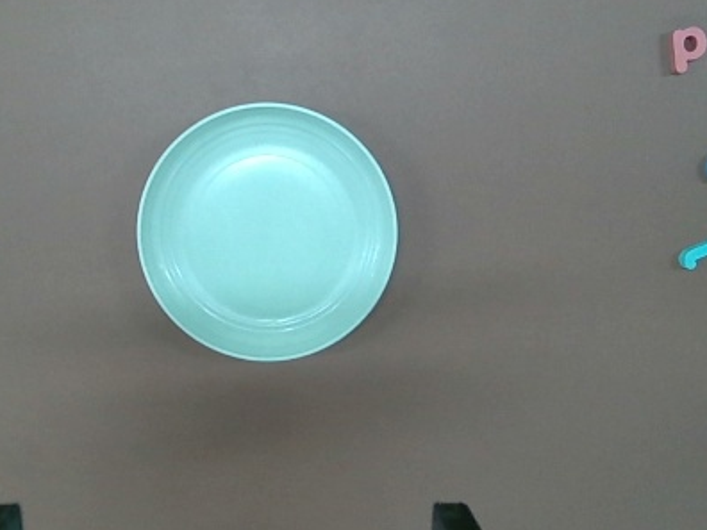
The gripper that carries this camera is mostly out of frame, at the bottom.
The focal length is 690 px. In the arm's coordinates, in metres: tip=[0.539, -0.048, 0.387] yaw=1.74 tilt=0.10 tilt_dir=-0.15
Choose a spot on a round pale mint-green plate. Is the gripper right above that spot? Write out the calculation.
Round pale mint-green plate: pixel (265, 220)
Going straight down, the gripper lands at: (275, 247)
Offset right in the picture ≈ -0.006 m
Offset up in the picture ≈ 0.021 m
Picture right, in the arm's axes = (cos(yaw), sin(yaw)) = (cos(1.74), sin(1.74)) = (-0.168, 0.986)
Picture up, in the arm's axes = (-sin(yaw), cos(yaw)) = (-0.986, -0.168)
Move = offset right × picture right + offset up × picture up = -0.006 × (-0.168, 0.986) + 0.021 × (-0.986, -0.168) = (-0.020, -0.009) m
New position = tip + move = (0.539, -0.048) + (-0.020, -0.009) = (0.519, -0.057) m
Distance to move = √((-0.020)² + (-0.009)²) = 0.022 m
Lined up (within 0.02 m)? 0.022 ≥ 0.02, so no
